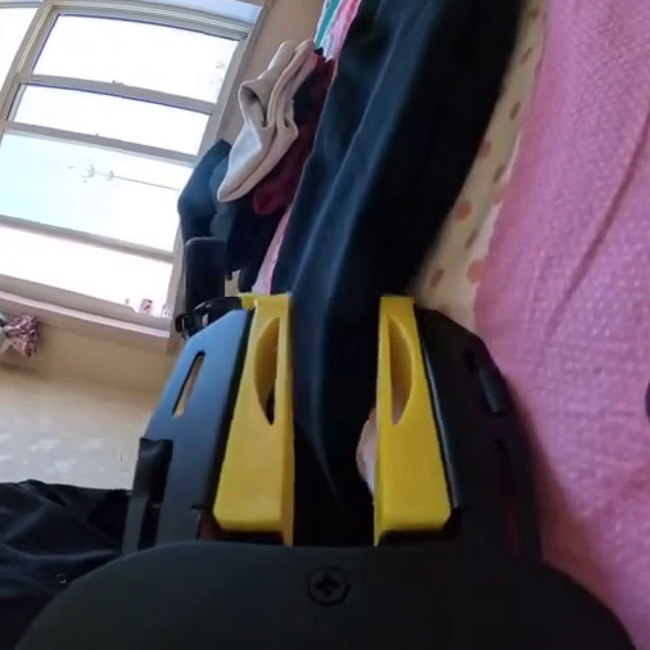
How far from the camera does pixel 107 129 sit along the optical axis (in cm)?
165.0

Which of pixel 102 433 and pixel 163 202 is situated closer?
pixel 102 433

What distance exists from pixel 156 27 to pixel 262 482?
2.57 meters

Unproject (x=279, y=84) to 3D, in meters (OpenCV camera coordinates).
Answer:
(-0.087, -0.454, 0.589)

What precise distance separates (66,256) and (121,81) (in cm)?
106.9

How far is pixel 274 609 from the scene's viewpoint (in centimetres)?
4.3

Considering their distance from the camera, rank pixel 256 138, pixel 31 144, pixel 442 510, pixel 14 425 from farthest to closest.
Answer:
1. pixel 31 144
2. pixel 14 425
3. pixel 256 138
4. pixel 442 510

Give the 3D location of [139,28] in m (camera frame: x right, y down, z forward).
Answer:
(-1.131, -1.778, 1.561)

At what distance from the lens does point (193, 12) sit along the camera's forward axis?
1534mm

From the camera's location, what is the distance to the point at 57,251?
1.72 metres

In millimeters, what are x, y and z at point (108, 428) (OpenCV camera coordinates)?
(-975, 471, 1423)

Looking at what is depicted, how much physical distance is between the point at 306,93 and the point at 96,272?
1731 mm

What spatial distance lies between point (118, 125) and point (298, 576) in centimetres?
230.7

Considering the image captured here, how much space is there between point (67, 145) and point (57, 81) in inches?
17.40

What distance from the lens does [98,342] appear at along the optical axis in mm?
1704

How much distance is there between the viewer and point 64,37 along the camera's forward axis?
57.05 inches

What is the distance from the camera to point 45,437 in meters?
1.18

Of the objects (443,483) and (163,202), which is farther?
(163,202)

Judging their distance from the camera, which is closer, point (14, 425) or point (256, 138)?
point (256, 138)

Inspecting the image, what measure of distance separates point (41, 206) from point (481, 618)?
2.43m

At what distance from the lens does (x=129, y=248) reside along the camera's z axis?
1.81 m

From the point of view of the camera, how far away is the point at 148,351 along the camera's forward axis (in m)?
1.78

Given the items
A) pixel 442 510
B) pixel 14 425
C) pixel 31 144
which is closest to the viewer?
pixel 442 510
